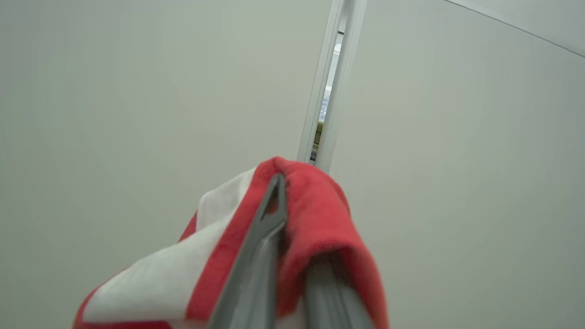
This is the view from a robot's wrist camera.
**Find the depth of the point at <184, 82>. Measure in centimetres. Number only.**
53.4

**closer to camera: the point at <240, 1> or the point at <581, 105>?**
point at <240, 1>

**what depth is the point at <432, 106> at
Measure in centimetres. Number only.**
62.8

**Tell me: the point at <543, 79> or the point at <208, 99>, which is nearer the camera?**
point at <208, 99>

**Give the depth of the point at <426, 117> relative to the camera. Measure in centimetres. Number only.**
62.6

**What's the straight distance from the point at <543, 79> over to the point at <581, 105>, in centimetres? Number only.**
16.9

